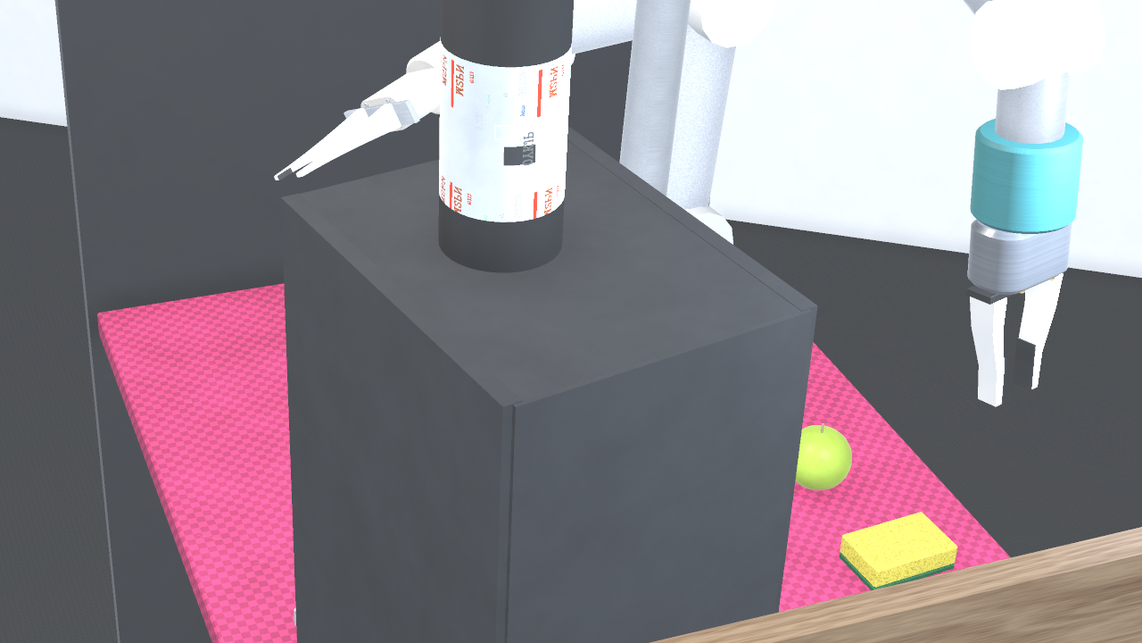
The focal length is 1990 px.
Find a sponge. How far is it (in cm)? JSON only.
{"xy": [897, 551], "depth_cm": 188.4}
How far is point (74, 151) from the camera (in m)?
2.13
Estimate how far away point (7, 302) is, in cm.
403.3
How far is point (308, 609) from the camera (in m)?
1.63
